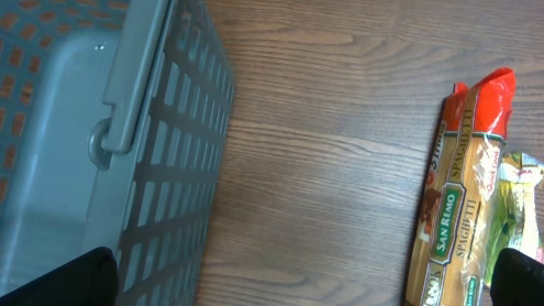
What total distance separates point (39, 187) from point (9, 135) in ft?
0.228

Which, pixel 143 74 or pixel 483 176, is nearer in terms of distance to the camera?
pixel 143 74

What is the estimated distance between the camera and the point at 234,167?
426 mm

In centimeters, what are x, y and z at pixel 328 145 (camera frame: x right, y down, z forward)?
(6.5, -0.8, 41.0)

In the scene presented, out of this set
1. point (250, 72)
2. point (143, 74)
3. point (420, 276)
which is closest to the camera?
point (143, 74)

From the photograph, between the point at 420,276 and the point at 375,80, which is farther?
the point at 375,80

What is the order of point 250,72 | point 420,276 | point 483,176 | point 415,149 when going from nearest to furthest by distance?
point 483,176 → point 420,276 → point 415,149 → point 250,72

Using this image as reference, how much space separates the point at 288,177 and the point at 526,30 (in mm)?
326

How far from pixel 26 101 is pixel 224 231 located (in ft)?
0.918

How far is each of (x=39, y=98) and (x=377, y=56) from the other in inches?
16.27

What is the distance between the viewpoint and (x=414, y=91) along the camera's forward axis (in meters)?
0.400

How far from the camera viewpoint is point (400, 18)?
41.1cm

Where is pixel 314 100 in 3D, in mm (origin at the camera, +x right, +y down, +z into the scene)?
(51, -62, 418)

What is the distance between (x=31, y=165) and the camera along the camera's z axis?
45.2cm

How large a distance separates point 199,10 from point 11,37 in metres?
0.276

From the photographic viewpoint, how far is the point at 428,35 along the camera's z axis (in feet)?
1.323

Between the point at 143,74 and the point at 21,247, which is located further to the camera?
the point at 21,247

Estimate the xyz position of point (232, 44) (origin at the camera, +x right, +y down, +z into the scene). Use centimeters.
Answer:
(-4.8, -13.4, 44.1)

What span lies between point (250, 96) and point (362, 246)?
21.6cm

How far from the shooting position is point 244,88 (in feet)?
1.421

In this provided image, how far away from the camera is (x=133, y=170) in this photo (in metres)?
0.169

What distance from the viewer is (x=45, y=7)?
1.304 feet

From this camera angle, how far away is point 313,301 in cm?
39.6
